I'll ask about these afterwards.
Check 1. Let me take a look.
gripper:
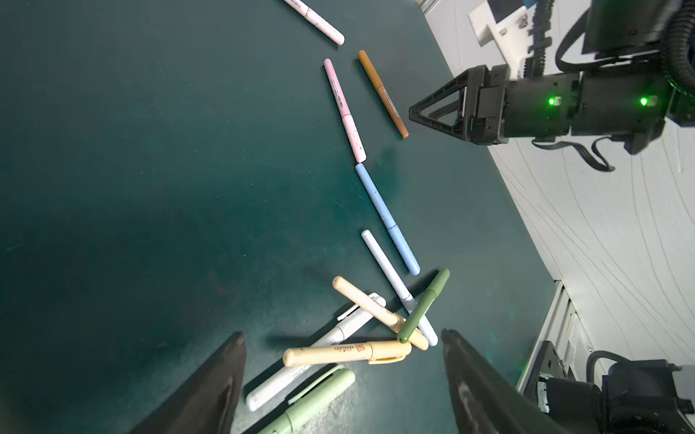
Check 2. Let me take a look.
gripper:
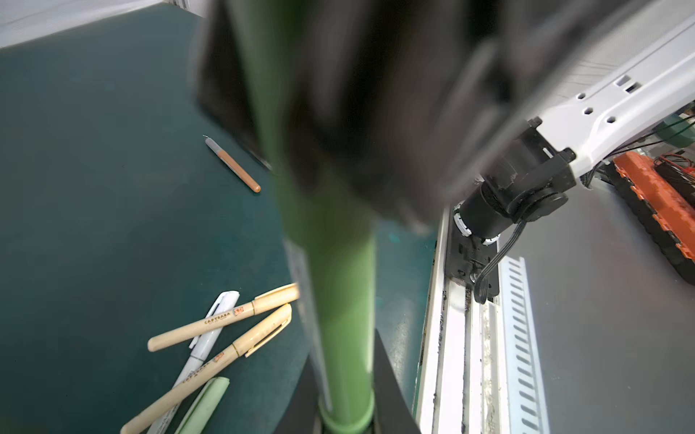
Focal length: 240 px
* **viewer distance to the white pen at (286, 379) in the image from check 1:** 17.2 cm
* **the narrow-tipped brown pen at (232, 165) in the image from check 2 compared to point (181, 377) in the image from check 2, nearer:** point (181, 377) in the image from check 2
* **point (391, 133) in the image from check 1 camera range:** 36.0 cm
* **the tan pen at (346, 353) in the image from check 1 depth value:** 19.2 cm
